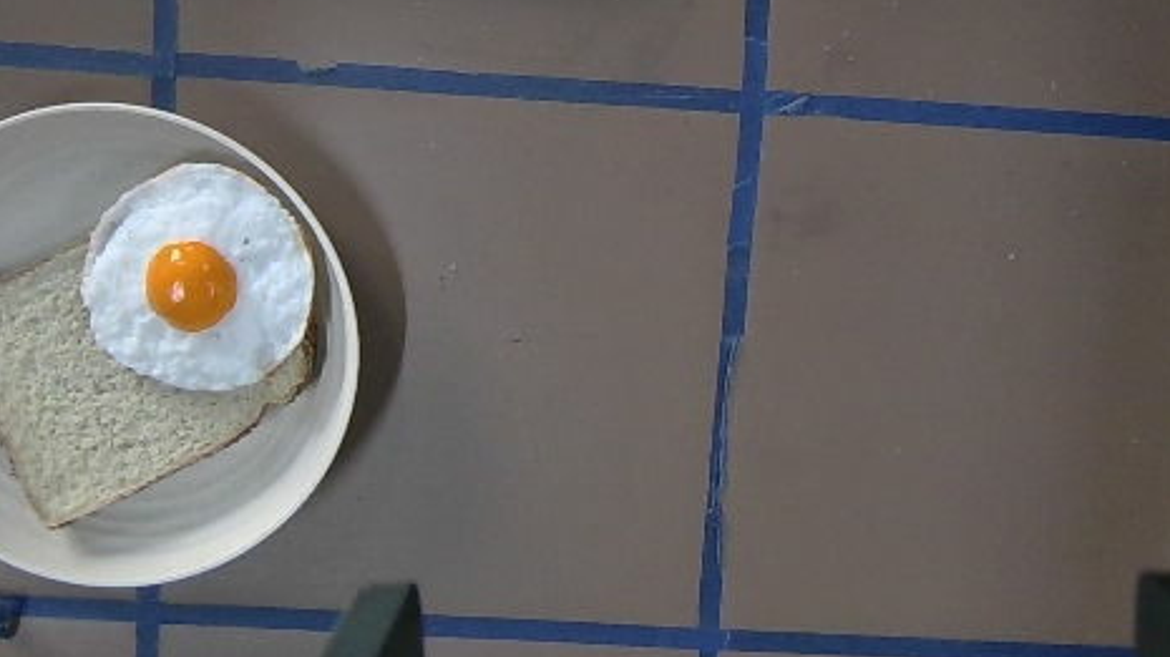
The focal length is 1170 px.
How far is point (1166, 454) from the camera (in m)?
0.510
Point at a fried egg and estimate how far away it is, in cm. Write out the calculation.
Location: (202, 275)
Edges: (117, 202), (277, 362)
Size in the image = sqrt((277 - 117)^2 + (362 - 202)^2) = 226 px
True size: about 8.8 cm
Distance from the camera = focal length * true size / size in the image = 1170 * 8.8 / 226 = 45.6 cm
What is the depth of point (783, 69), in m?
0.486
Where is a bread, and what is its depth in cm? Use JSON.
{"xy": [89, 431], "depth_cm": 46.5}
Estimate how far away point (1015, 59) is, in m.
0.489
